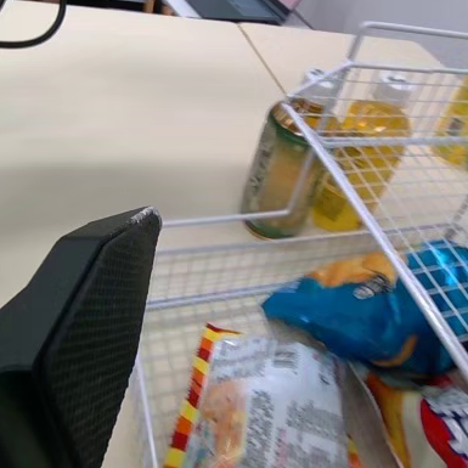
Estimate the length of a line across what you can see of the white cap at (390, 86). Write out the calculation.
True span ≈ 2.8 cm
Endpoints: (377, 83), (412, 92)
Span in the image = √((412 - 377)² + (92 - 83)²) = 36 px
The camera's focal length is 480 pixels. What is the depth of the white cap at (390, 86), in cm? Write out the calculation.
Depth = focal length · true span / span in the image = 480 · 2.8 / 36 = 37.3 cm
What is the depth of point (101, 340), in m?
0.071
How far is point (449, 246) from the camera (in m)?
0.302
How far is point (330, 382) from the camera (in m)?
0.275
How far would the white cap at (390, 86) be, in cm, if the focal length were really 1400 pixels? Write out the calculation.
Depth = focal length · true span / span in the image = 1400 · 2.8 / 36 = 108.9 cm
